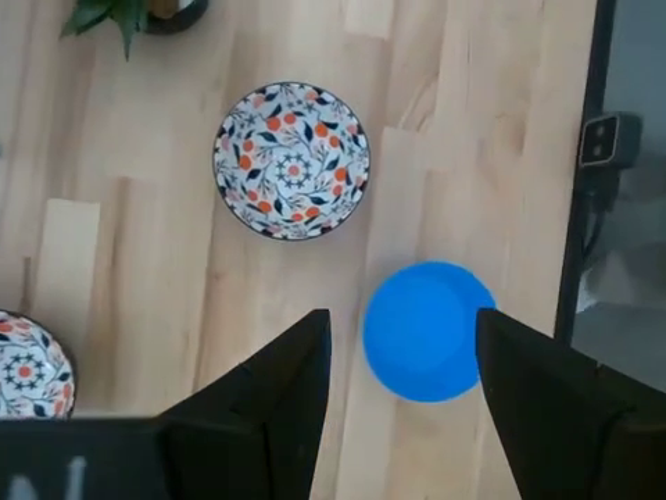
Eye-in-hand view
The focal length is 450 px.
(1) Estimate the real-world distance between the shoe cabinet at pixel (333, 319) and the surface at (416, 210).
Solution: I can't see the shoe cabinet here.
(2) Locate a blue bowl with one point.
Solution: (430, 331)
